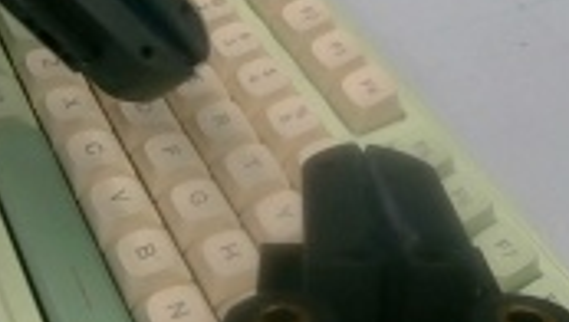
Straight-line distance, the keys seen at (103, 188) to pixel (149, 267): 0.028 m.
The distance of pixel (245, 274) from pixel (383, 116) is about 0.072 m.
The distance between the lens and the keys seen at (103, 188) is 0.194 m.
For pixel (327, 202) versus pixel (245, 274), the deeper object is pixel (245, 274).
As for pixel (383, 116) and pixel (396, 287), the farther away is pixel (383, 116).
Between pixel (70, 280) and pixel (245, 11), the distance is 0.119 m.
